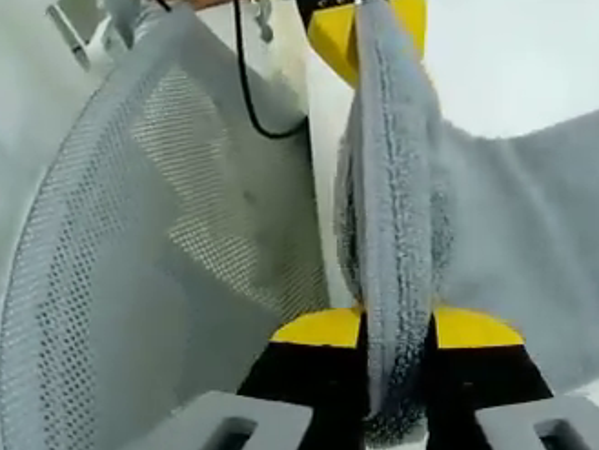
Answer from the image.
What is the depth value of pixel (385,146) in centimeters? 11.0 centimetres
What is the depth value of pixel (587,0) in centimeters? 32.8 centimetres
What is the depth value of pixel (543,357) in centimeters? 18.8 centimetres
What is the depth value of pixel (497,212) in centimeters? 24.7 centimetres
